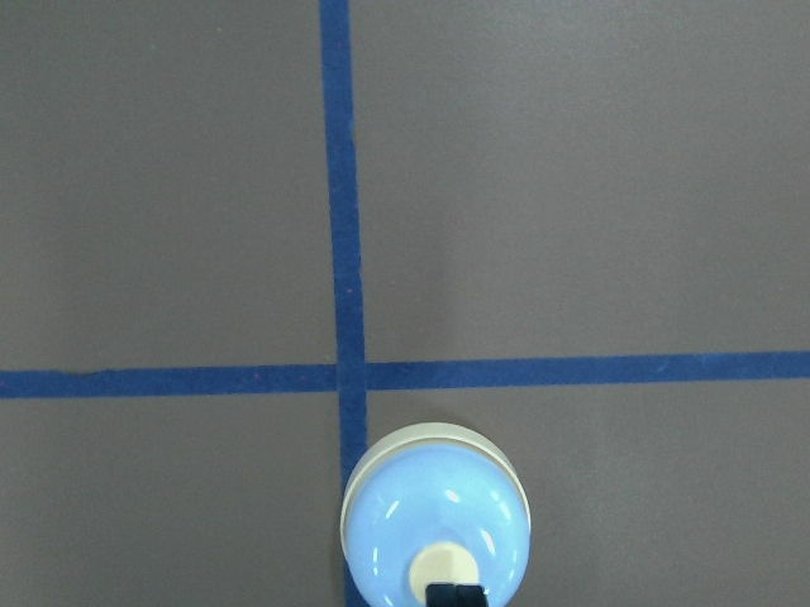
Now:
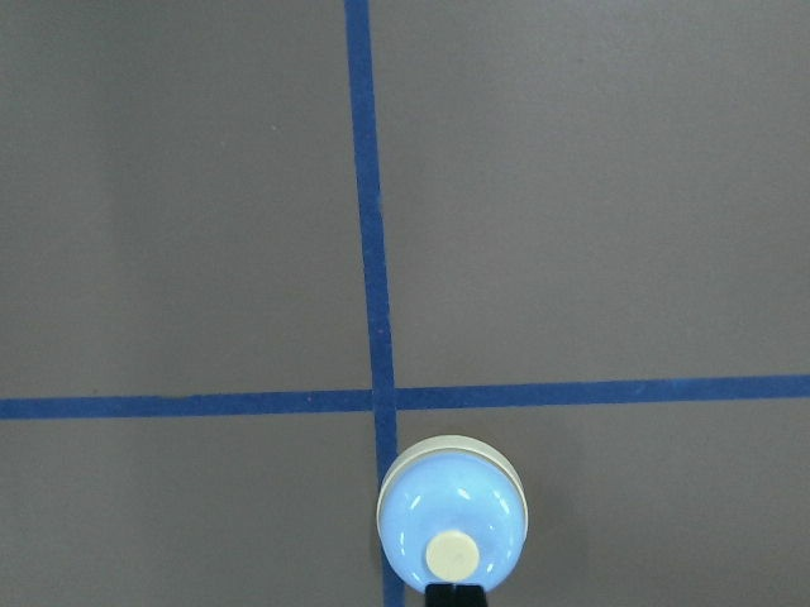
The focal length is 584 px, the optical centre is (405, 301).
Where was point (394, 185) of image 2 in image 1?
[369, 104]
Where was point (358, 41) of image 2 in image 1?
out of view
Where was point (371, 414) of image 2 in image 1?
[335, 394]
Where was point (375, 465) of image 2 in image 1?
[338, 460]
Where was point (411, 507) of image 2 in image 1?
[387, 515]
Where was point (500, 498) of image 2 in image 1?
[499, 501]
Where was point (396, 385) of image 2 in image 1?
[367, 358]
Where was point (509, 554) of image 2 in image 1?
[511, 574]
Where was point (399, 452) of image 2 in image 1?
[369, 443]
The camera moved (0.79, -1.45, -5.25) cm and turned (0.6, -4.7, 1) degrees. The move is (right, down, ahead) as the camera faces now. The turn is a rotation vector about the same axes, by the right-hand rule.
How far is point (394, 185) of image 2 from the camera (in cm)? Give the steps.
In image 1: (369, 104)
Lens distortion: small
Corrected for the turn = (369, 104) rotated by (-0.6, 4.7, -1) degrees = (414, 111)
Parallax in y = 111 − 185 = -74 px
Pixels from centre = 111 − 301 = -190 px
Depth = (focal length × move down − pixels from centre × move ahead) / parallax = (584 × (-1.45) − (-190) × (-5.25)) / (-74) = (-846.8 − 997.5) / (-74) = -1844.3 / (-74) = 24.9 cm
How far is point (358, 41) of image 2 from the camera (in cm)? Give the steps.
In image 1: out of view, so can't triangulate
Depth ≈ 24.7 cm
